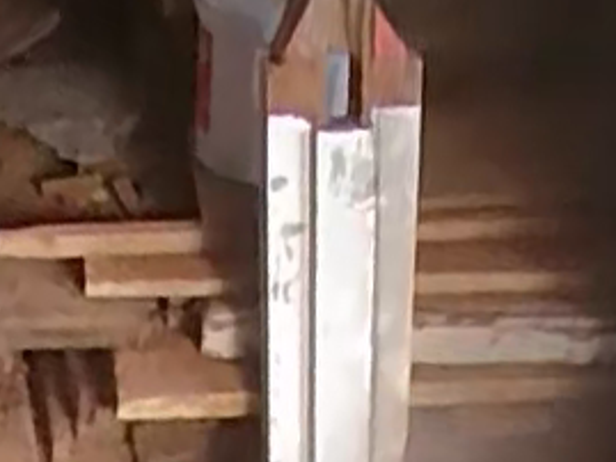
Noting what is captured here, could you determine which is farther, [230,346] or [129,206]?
[129,206]

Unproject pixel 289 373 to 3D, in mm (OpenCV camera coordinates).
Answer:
(-19, 150, 1433)

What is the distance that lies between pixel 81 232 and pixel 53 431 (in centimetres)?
23.9

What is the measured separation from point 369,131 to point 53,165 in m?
0.454

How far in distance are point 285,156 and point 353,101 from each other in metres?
0.084

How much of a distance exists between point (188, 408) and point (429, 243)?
0.343 metres

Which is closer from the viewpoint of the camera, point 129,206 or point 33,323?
point 33,323

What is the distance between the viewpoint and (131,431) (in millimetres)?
1540

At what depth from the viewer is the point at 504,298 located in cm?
150.4

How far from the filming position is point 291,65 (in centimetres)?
126.7

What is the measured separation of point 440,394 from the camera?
1609 mm

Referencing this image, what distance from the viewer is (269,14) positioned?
1398 millimetres

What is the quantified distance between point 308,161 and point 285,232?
8.3 cm

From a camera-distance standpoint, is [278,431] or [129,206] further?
[129,206]

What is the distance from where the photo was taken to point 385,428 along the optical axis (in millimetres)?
1446

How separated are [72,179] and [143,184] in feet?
0.283

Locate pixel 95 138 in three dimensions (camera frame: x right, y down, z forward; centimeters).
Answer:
(-24.0, -10.5, 154.1)

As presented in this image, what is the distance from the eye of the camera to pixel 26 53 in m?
1.668

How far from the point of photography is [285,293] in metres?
1.388

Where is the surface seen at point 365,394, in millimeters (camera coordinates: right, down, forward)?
(59, 170, 1423)

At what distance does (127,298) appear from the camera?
1.484 m
